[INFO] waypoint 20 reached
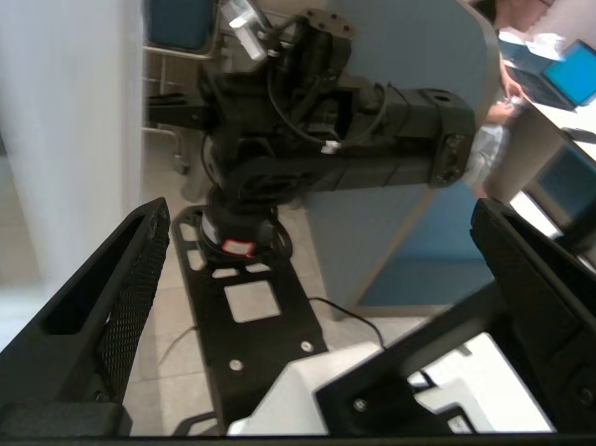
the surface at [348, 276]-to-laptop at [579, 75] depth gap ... 48 centimeters
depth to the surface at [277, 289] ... 55 centimeters
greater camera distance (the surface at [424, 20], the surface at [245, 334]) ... The surface at [424, 20]
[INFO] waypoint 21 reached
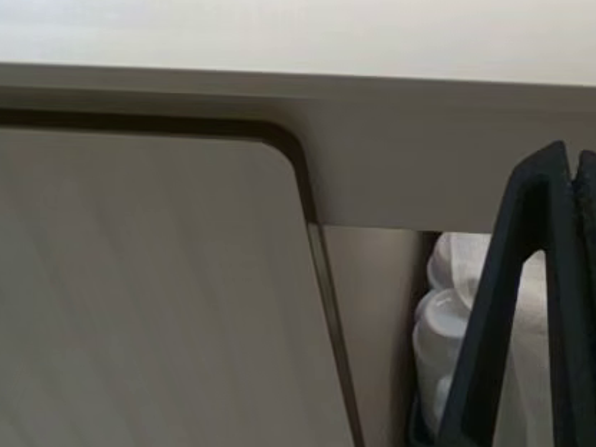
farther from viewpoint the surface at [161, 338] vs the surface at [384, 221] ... The surface at [161, 338]
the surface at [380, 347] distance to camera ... 69 centimeters
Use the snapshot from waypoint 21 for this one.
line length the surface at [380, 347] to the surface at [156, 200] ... 24 centimeters
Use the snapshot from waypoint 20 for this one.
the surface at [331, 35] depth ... 35 centimeters
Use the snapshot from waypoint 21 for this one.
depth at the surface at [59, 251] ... 56 centimeters
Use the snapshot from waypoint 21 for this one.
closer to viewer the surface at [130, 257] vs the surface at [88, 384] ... The surface at [130, 257]
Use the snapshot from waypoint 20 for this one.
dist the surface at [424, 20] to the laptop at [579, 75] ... 147 centimeters
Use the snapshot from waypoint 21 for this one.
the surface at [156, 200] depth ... 51 centimeters
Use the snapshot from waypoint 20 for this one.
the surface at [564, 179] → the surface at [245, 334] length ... 222 centimeters
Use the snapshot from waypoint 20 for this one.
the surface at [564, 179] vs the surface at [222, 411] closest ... The surface at [222, 411]
